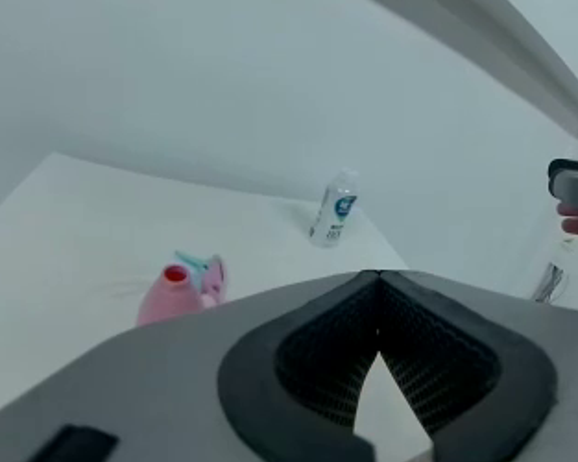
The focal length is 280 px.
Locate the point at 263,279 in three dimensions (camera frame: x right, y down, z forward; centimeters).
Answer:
(-4.4, 8.3, 51.0)

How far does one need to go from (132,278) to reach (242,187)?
38.6cm

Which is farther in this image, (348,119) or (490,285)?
(490,285)

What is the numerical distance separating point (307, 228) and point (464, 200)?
71.0cm

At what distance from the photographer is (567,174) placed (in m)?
0.14

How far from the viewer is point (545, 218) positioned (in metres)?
1.27

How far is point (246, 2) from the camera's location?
0.48 metres

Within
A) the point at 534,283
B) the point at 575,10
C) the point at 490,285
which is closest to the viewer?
the point at 575,10

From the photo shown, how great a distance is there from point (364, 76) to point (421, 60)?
186 mm

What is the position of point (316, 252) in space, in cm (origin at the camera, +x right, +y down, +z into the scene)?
(5.7, 4.5, 60.9)

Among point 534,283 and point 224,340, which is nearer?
point 224,340

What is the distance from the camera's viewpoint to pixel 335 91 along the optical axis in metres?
0.63

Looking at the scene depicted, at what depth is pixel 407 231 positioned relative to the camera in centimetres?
98.4

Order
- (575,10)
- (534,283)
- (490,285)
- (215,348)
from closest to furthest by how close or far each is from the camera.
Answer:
(215,348) → (575,10) → (490,285) → (534,283)

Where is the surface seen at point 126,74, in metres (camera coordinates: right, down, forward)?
(-0.375, -0.303, 0.540)

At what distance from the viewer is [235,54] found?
54.6 cm

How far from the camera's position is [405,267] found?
63.9 cm

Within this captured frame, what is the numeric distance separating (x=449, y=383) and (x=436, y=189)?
38.11 inches

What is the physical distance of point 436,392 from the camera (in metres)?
0.08

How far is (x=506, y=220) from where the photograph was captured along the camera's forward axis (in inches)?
44.60

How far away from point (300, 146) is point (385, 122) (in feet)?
0.83

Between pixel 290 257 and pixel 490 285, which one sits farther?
pixel 490 285

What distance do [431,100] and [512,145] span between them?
1.706 ft
